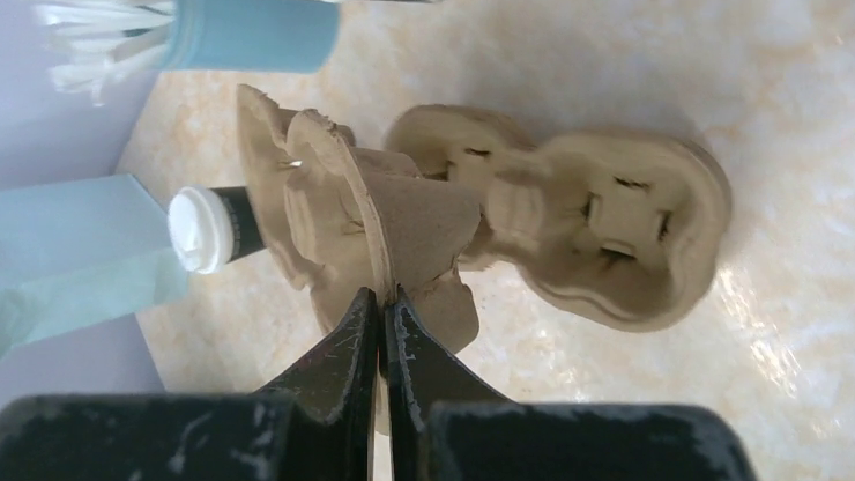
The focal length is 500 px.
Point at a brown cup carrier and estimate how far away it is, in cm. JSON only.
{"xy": [607, 212], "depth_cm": 30.4}
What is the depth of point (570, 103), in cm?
33.9
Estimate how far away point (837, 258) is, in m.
0.262
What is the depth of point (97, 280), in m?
0.662
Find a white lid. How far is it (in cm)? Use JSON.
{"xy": [201, 235], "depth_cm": 46.9}
